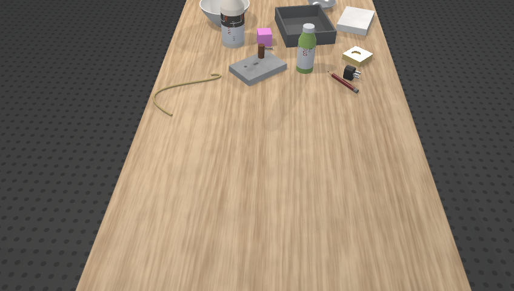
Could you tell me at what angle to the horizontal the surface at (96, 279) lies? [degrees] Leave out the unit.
0

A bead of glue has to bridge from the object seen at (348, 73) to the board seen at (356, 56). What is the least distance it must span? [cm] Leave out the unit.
5.5

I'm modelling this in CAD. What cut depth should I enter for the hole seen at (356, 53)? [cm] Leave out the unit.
0.5

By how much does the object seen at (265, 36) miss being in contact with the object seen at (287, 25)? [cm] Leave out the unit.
4.0

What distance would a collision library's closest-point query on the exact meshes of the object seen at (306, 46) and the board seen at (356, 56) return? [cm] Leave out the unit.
10.2

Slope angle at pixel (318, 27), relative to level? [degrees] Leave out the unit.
0

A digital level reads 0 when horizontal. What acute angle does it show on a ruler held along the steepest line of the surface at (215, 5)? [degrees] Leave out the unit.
55

